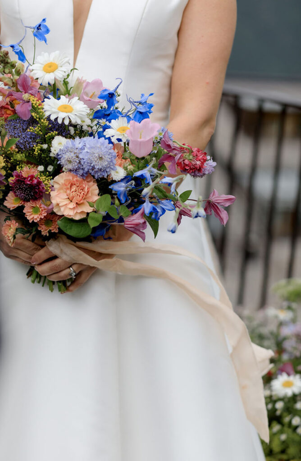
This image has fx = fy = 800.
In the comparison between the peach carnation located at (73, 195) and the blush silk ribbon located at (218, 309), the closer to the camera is the peach carnation.
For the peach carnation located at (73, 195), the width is 7 cm.
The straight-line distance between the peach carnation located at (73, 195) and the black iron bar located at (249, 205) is 184 cm.
